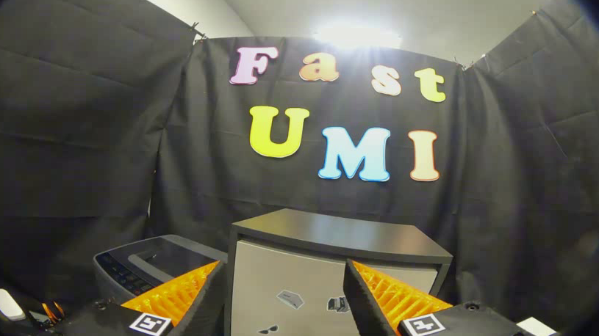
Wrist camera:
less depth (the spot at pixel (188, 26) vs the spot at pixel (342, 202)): the spot at pixel (342, 202)
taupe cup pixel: taupe cup not found
